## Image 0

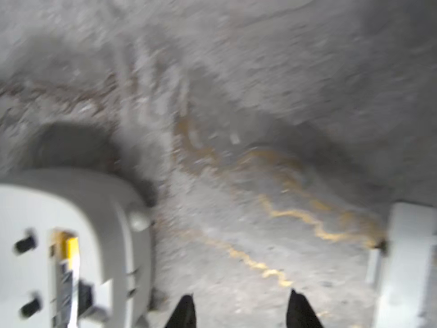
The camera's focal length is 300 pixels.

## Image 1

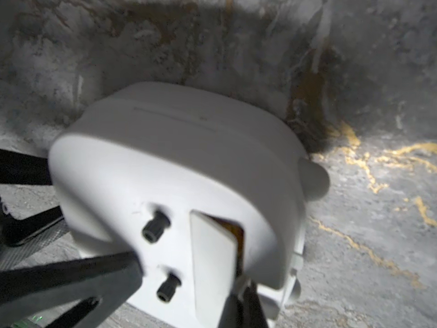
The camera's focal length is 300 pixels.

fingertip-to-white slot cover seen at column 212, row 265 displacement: Left: 1.1 cm / up: 1.2 cm / forward: 0.7 cm.
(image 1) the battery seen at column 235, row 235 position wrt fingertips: Left: 0.4 cm / up: 2.6 cm / forward: 0.4 cm.
